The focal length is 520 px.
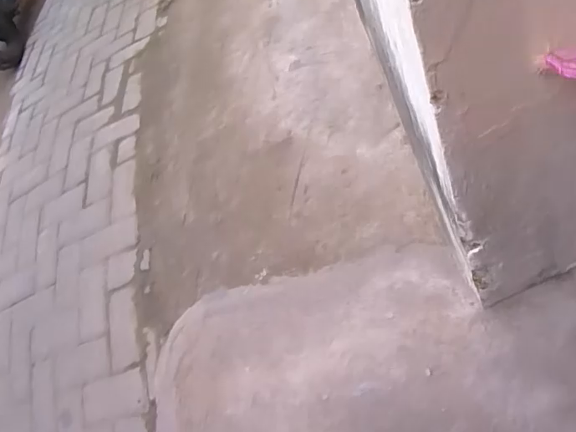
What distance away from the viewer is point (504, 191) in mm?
482

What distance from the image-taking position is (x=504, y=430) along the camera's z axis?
645 millimetres

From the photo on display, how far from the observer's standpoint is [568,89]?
371 mm

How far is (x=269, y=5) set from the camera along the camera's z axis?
5.106 ft

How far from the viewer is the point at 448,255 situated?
87.0cm

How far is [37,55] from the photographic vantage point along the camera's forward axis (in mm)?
2301

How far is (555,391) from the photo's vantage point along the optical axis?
0.630 meters

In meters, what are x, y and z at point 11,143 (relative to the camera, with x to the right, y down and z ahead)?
(-1.220, -0.275, 1.966)

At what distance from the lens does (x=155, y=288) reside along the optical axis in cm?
119.4

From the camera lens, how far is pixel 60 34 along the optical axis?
7.569 ft
